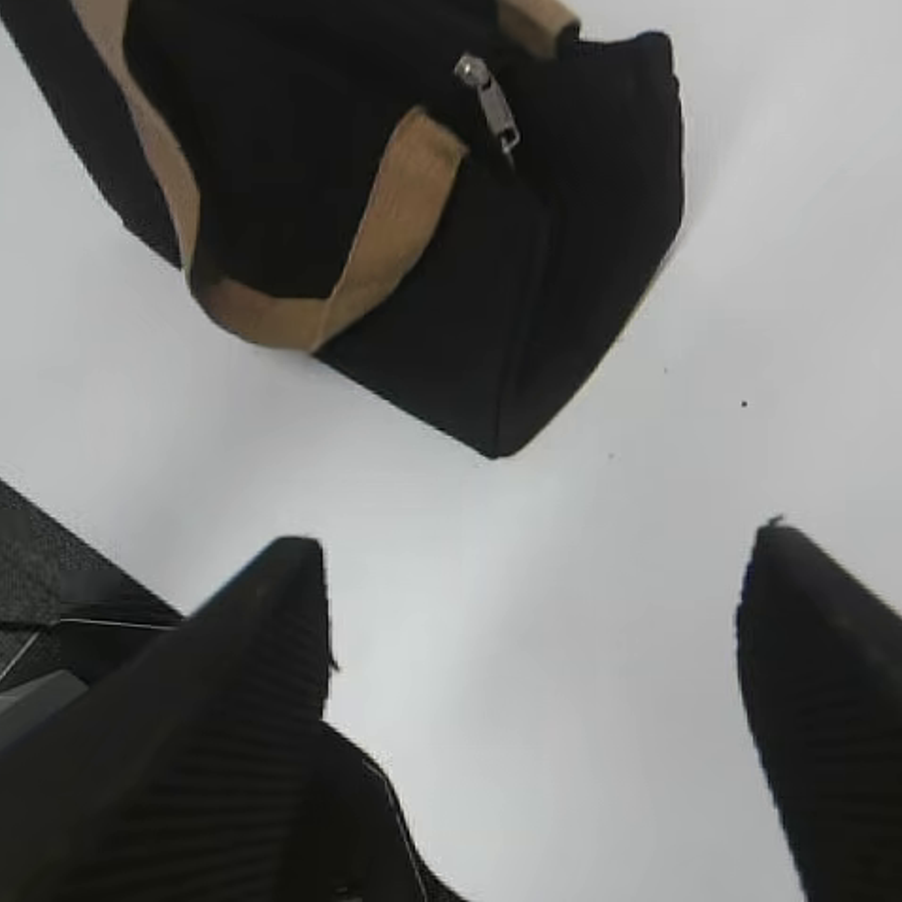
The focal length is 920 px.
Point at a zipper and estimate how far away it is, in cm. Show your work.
Position in the image: (474, 72)
Edges: (462, 55), (516, 146)
Apparent size = √((516 − 462)² + (146 − 55)²) = 106 px
Real size ≈ 3.3 cm
Distance = focal length × real size ÷ apparent size = 920 × 3.3 ÷ 106 = 28.6 cm
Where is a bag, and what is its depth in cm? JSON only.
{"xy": [419, 193], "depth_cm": 31.0}
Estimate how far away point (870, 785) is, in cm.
8.3
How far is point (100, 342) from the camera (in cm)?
46.6
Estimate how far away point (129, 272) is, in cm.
47.4
